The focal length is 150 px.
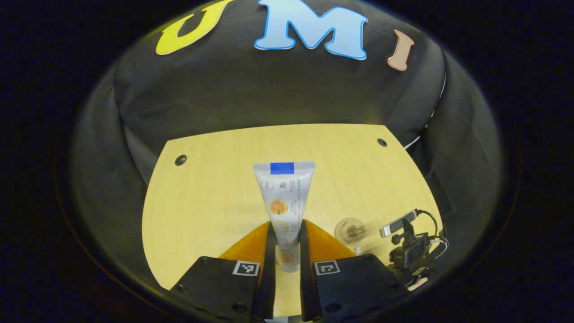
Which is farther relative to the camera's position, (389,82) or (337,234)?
(389,82)

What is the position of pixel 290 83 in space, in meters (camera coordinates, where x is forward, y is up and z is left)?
(0.433, 0.320, -0.012)

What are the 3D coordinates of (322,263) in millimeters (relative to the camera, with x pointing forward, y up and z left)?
(63, -68, -21)

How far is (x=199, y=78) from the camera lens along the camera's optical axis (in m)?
0.338

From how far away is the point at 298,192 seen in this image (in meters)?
0.093

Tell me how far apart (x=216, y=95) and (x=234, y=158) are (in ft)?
0.902

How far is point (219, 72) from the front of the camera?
0.345 meters

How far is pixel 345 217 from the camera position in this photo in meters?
0.355

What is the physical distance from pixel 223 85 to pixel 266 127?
26.9cm

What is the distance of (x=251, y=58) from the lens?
0.327 m

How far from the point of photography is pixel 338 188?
41.9 cm

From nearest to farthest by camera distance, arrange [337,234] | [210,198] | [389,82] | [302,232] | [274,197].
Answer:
[274,197] < [302,232] < [337,234] < [210,198] < [389,82]

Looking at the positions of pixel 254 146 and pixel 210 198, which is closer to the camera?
pixel 210 198

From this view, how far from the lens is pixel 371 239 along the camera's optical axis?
30.5 cm

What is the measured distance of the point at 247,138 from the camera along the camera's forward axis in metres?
0.535

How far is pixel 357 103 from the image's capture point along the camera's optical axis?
530 mm

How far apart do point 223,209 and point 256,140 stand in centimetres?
31.4

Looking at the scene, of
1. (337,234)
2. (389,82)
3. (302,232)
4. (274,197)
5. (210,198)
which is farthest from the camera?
(389,82)

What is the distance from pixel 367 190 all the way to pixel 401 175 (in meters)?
0.225

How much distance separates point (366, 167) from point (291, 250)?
47.1cm

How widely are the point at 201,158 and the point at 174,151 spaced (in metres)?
0.167

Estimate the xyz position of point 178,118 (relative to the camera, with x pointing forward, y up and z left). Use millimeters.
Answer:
(443, 215, 458)

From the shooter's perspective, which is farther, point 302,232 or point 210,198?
point 210,198
